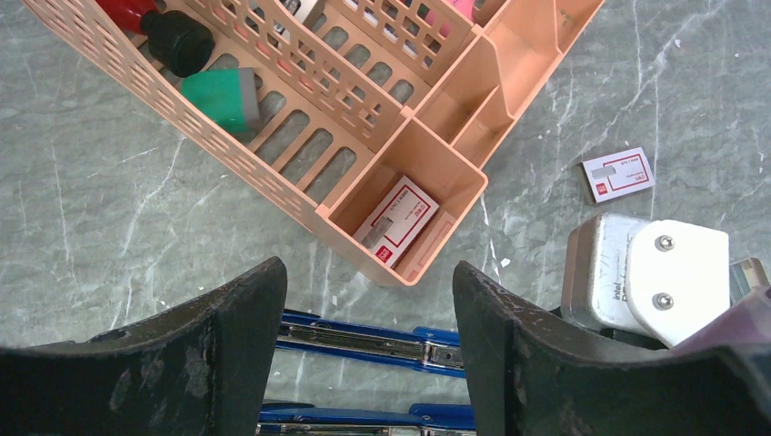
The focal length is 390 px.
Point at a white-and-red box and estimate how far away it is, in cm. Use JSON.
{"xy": [395, 221], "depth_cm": 29.9}
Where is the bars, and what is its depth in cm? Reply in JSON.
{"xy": [364, 341], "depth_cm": 28.1}
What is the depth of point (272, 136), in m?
0.307
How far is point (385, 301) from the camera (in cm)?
30.4
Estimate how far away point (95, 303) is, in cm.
26.5
